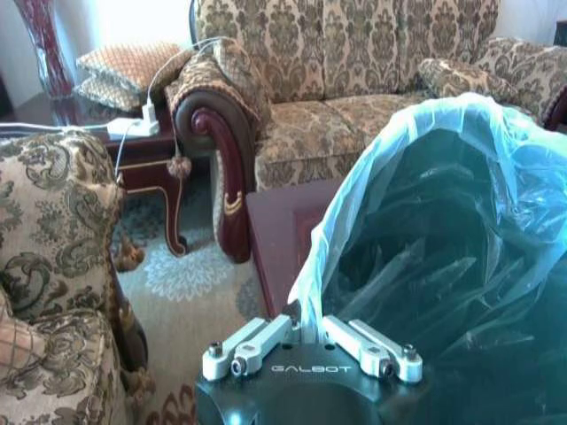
closest to lens, the point at (19, 182) or the point at (112, 80): The point at (19, 182)
the point at (64, 46) camera distance: 1.69 m
camera-to-point at (221, 108) distance: 1.20 m
